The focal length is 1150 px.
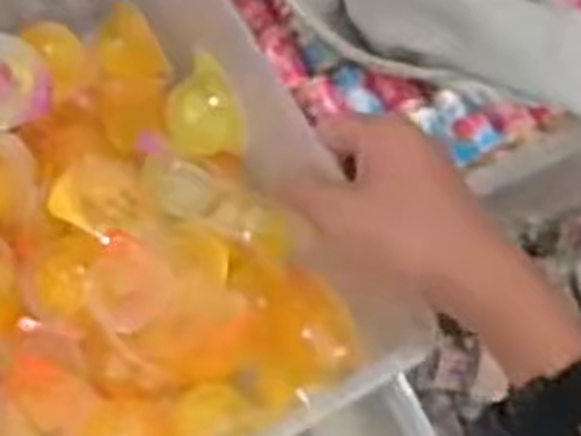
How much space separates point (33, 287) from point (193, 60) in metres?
0.156

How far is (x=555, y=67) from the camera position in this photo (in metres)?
0.680

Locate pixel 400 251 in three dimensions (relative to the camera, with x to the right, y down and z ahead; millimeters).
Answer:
(46, 14, 504)

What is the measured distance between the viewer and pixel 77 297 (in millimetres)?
585

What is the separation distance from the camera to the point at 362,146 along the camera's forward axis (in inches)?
21.12

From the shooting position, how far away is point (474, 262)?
489mm

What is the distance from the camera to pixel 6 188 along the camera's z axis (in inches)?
23.75

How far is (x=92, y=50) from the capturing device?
63.1 cm

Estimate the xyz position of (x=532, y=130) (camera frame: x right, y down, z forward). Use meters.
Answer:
(0.137, -0.050, 0.687)

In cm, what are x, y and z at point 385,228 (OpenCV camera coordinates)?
(4.0, 0.5, 50.6)

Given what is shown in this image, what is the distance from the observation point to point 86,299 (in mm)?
579

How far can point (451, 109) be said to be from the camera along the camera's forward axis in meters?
0.684

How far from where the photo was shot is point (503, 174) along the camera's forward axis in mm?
699

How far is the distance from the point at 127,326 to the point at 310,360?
9.4cm

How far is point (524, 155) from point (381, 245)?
0.216 meters
